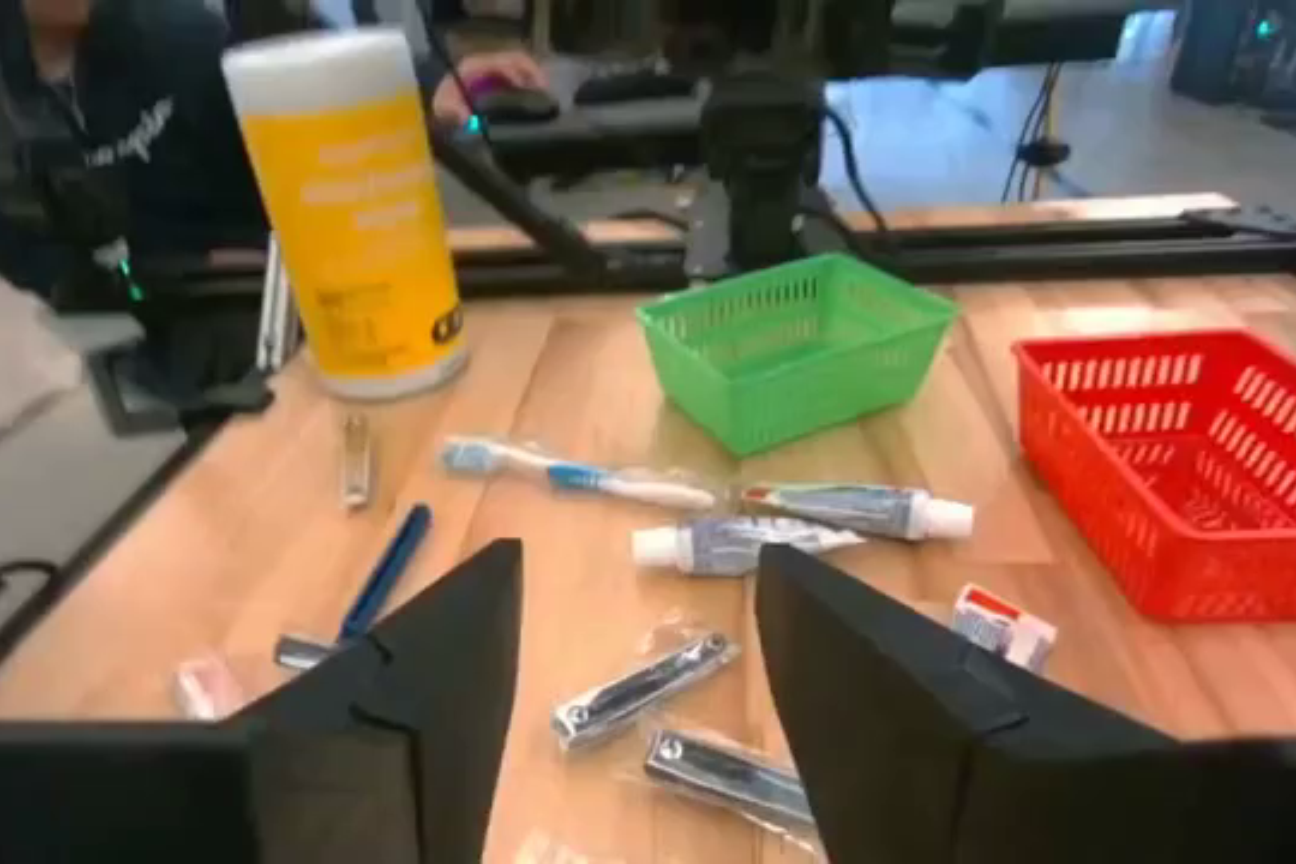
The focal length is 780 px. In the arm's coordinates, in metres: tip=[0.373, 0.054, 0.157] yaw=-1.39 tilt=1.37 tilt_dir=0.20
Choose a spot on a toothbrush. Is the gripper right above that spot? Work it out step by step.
Toothbrush: at (474, 454)
Where the gripper would land: below the image
Error right in the image ≈ -0.088 m
Error up in the image ≈ 0.286 m
Image right, in the arm's axes = (cos(yaw), sin(yaw)) = (cos(-1.39), sin(-1.39)) = (0.180, -0.984)
Image up, in the arm's axes = (-sin(yaw), cos(yaw)) = (0.984, 0.180)
Move = error right × image right + error up × image up = -0.088 × (0.180, -0.984) + 0.286 × (0.984, 0.180) = (0.266, 0.138) m
Target = tip + move = (0.373, 0.054) + (0.266, 0.138) = (0.639, 0.192) m
Length of the move = √(0.266² + 0.138²) = 0.300 m
Lined up (within 0.02 m)? 0.300 ≥ 0.02, so no
